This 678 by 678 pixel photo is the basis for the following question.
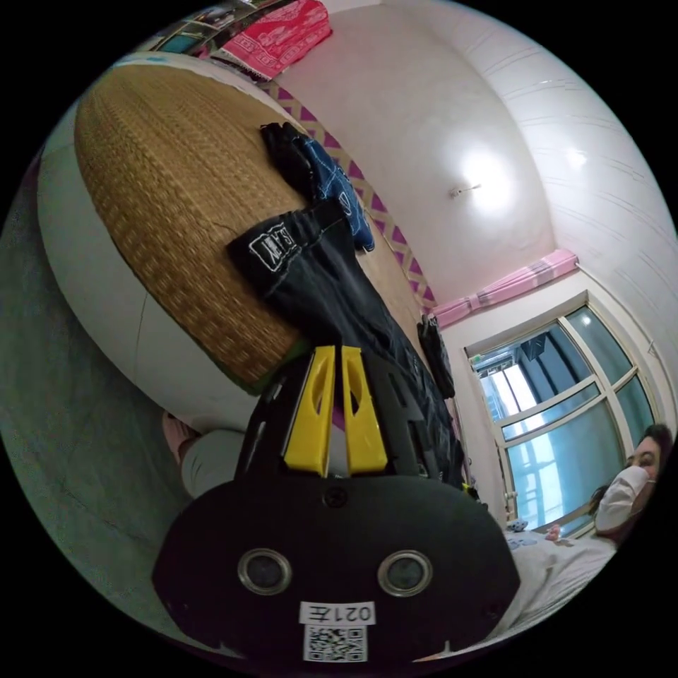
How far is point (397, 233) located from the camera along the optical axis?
180.9cm

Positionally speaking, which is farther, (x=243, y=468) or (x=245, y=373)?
(x=245, y=373)

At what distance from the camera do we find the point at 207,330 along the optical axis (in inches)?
5.27

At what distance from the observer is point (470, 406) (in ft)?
4.552

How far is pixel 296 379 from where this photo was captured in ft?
0.306

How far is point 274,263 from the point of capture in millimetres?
156

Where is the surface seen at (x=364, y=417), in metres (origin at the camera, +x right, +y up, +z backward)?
(0.008, -0.029, -0.077)

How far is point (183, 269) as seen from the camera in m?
0.110

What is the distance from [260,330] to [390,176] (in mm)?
2081

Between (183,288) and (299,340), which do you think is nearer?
(183,288)

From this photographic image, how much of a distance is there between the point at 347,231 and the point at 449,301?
2.313 m

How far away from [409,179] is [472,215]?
73.2 cm

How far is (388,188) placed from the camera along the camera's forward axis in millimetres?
1518

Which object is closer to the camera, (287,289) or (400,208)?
(287,289)

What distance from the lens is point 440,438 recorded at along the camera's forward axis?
0.498m

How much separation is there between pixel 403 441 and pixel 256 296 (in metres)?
0.149

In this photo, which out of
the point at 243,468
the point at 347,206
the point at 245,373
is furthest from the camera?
the point at 347,206

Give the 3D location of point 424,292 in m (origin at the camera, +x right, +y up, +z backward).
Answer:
(0.977, 0.623, -2.237)

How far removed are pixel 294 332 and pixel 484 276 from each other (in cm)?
253.6

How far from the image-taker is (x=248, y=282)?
0.148 metres

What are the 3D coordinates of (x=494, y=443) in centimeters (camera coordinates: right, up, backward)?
(110.4, -72.9, -109.8)

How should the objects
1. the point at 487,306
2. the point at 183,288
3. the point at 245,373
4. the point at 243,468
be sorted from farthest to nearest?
the point at 487,306
the point at 245,373
the point at 183,288
the point at 243,468

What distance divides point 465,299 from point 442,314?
0.323 meters
